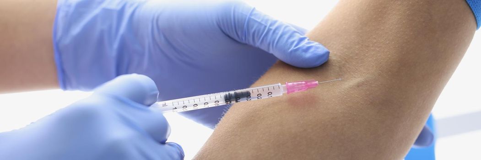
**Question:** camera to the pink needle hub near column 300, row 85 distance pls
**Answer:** It's roughly 0.231 m from the lens.

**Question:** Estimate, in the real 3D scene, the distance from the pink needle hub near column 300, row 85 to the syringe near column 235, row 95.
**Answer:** Best guess: 0.038 m.

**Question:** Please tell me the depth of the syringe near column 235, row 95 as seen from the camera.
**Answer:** Roughly 0.245 m.

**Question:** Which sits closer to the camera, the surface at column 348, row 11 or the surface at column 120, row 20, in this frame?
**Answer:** That would be the surface at column 348, row 11.

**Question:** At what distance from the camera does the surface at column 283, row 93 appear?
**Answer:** Around 0.239 m.

